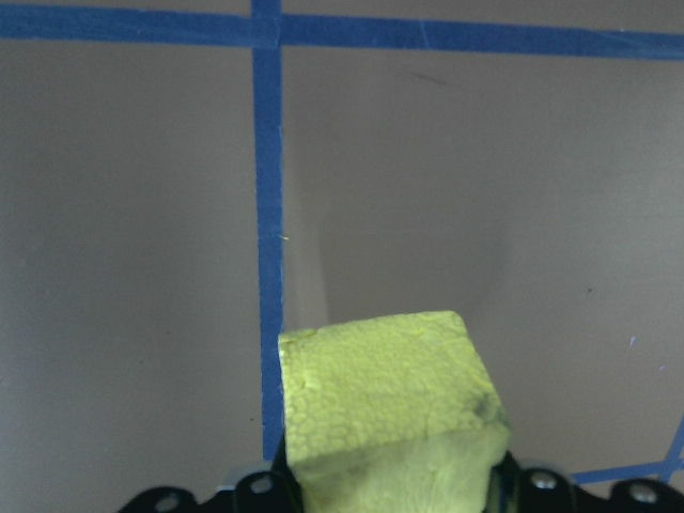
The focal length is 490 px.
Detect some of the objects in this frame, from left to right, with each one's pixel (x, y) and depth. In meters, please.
1. blue tape: [96, 27]; 0.163 m
2. blue tape: [267, 75]; 0.178 m
3. blue tape: [408, 34]; 0.181 m
4. blue tape: [641, 470]; 0.312 m

